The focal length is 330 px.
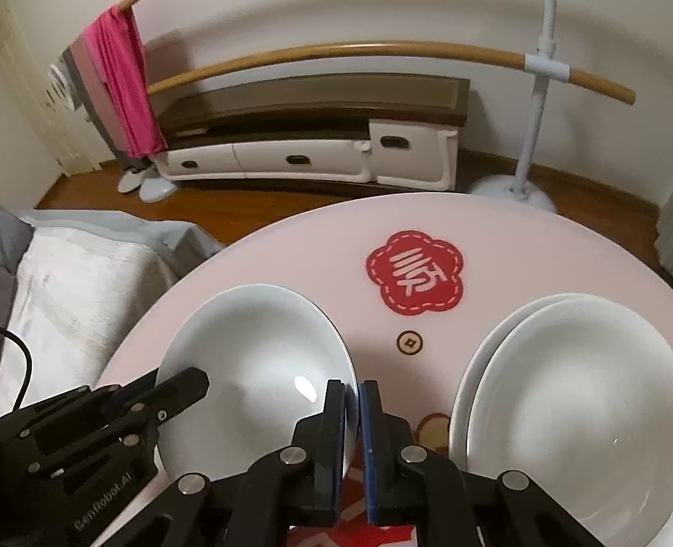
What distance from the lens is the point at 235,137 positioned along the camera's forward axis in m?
1.230

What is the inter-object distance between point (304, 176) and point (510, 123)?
87.1cm

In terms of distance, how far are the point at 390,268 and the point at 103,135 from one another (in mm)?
1900

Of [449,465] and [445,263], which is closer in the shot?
[449,465]

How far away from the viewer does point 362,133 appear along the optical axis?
3.478 ft

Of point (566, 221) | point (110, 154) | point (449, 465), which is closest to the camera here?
point (449, 465)

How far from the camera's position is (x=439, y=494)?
57mm

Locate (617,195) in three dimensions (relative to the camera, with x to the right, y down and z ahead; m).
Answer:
(1.273, -0.400, 1.065)

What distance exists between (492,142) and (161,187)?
1.678 metres

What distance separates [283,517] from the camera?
58 mm

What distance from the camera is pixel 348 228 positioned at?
269 millimetres

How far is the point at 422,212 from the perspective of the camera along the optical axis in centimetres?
26.2

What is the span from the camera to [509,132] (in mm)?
1141

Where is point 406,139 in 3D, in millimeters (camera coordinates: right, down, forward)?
(222, -439, 990)

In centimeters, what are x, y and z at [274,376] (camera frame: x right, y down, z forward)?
(-3.2, 5.3, 16.2)

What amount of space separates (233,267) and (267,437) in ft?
0.525

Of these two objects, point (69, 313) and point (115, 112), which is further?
point (115, 112)

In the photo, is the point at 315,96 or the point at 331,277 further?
the point at 315,96

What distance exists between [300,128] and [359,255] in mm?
1041

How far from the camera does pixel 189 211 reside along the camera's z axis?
4.873ft

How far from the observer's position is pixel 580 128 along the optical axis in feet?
3.176

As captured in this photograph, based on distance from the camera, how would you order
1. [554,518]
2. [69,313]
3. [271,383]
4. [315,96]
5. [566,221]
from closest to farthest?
[554,518] < [271,383] < [566,221] < [69,313] < [315,96]

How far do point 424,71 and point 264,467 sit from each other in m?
1.354
